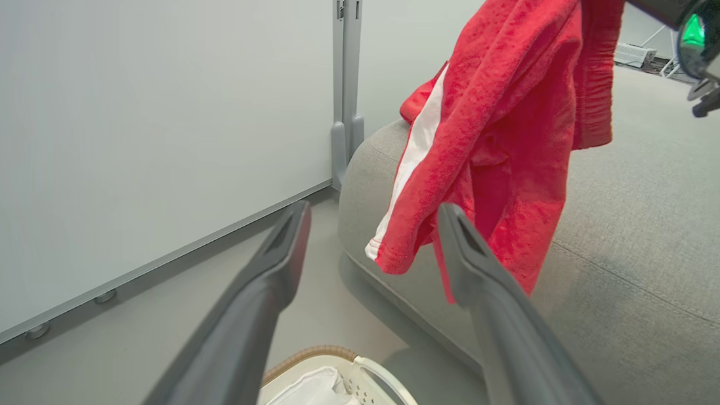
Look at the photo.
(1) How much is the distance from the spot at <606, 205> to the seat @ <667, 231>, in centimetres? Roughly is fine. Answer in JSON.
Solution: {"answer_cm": 6}
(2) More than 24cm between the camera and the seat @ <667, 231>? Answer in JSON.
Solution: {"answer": true}
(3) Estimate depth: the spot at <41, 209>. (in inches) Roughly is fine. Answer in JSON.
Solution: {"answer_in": 18}
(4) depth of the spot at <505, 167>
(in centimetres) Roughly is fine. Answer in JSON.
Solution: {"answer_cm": 24}
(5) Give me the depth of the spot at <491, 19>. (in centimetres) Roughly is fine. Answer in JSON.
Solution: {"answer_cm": 21}
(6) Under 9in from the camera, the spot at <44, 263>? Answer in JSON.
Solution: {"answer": false}
